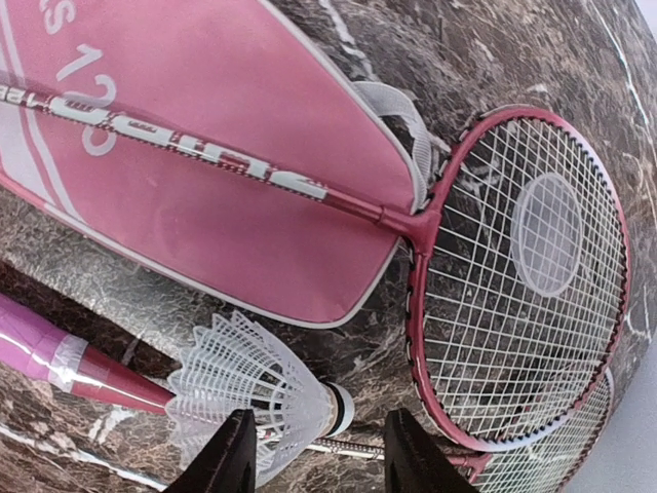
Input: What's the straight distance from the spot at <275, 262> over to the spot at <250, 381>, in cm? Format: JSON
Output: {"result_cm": 5.0}
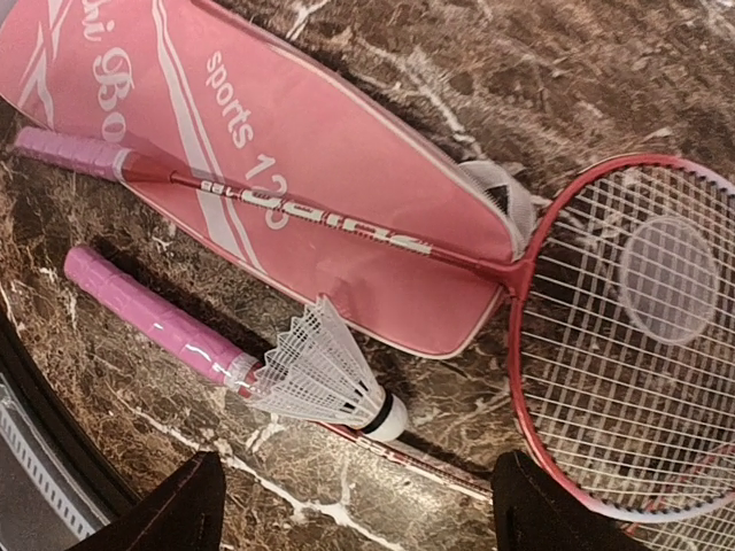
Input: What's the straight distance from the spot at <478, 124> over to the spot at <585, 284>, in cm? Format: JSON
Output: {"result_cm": 10.8}
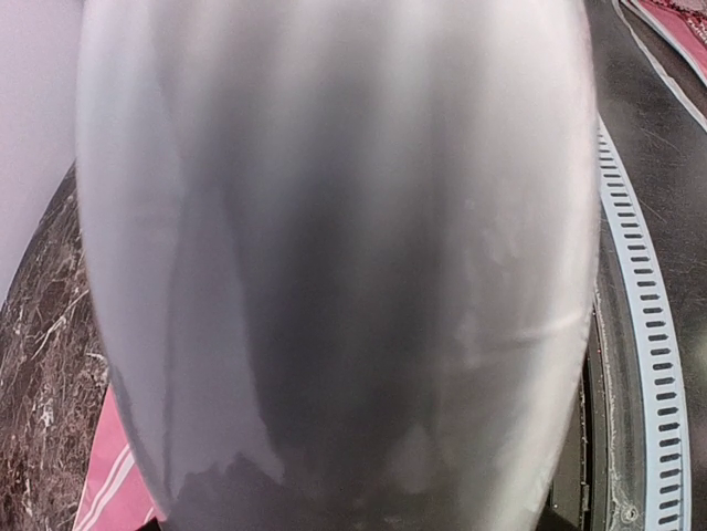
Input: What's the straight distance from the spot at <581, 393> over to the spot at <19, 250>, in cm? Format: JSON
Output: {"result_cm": 78.8}
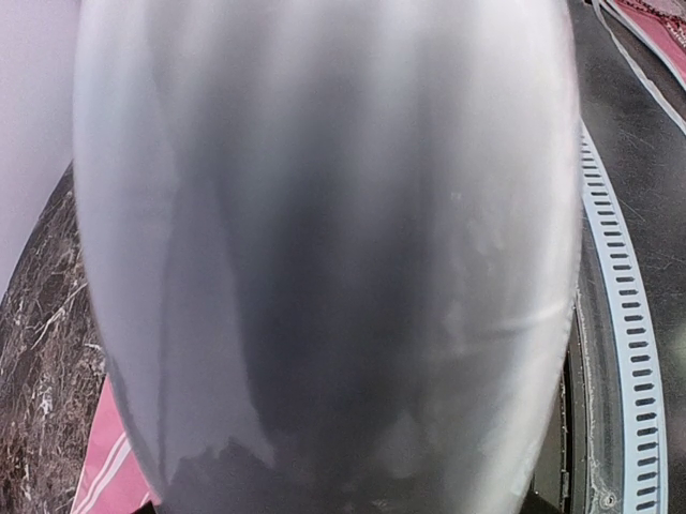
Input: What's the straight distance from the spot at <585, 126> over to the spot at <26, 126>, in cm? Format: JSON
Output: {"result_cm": 87.5}
